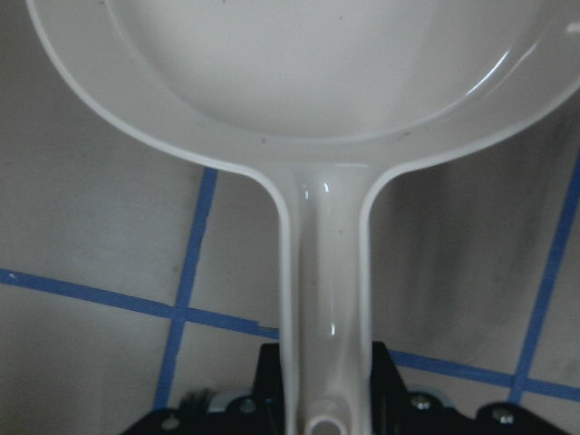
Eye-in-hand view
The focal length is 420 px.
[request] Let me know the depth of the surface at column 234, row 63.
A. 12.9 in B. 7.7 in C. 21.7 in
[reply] B.
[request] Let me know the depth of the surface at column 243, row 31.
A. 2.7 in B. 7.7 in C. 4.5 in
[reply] B.
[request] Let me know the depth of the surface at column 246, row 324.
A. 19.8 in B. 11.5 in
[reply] B.
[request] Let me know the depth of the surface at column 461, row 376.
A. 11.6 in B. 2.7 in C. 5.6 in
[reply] A.
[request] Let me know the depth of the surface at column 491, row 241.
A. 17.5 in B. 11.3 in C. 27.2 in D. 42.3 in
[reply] B.
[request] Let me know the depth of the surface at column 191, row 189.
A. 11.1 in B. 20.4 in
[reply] A.
